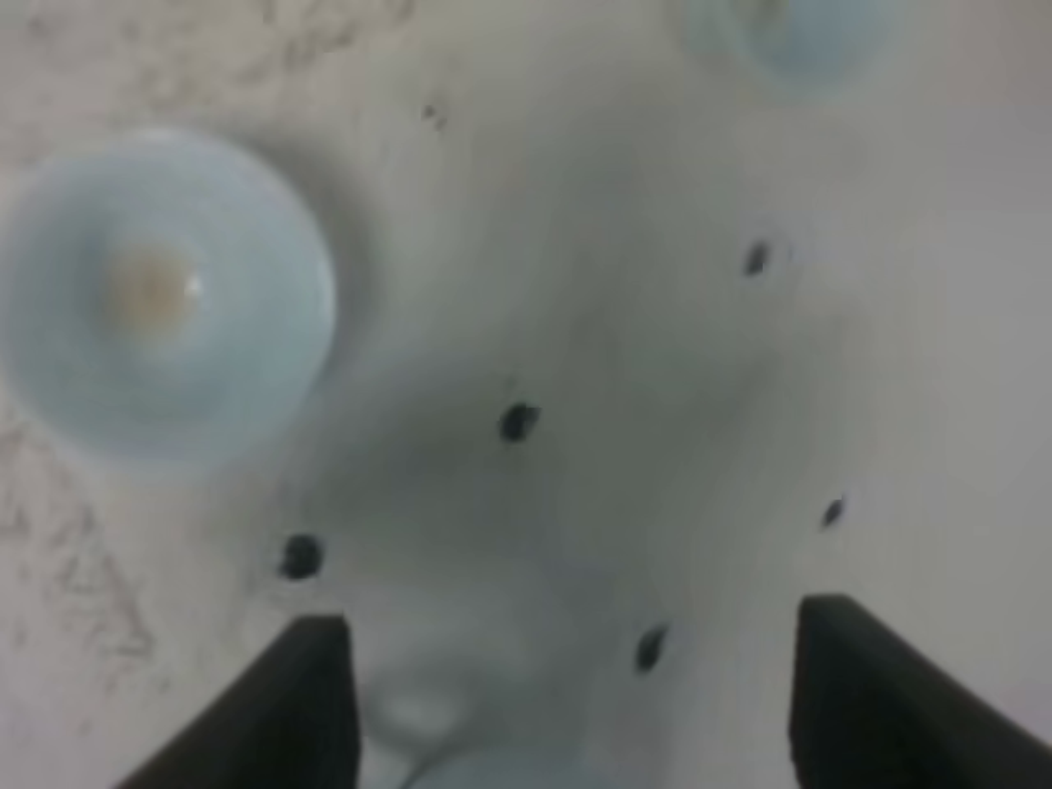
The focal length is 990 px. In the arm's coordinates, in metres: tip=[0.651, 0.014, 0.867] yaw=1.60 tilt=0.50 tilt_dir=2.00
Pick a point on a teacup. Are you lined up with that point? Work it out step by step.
Teacup: pixel (165, 296)
Where the gripper would land: (304, 442)
Offset right in the picture: about -0.028 m
Offset up in the picture: about 0.035 m
Picture right, in the arm's axes = (cos(yaw), sin(yaw)) = (cos(1.60), sin(1.60)) = (-0.029, 1.000)
Picture up, in the arm's axes = (-sin(yaw), cos(yaw)) = (-1.000, -0.029)
Move = offset right * picture right + offset up * picture up = -0.028 * (-0.029, 1.000) + 0.035 * (-1.000, -0.029) = (-0.034, -0.029) m
Target = tip + move = (0.651, 0.014) + (-0.034, -0.029) = (0.617, -0.015) m
Distance to move = sqrt((-0.034)^2 + (-0.029)^2) = 0.045 m
Lined up (within 0.02 m)? 0.045 >= 0.02, so no
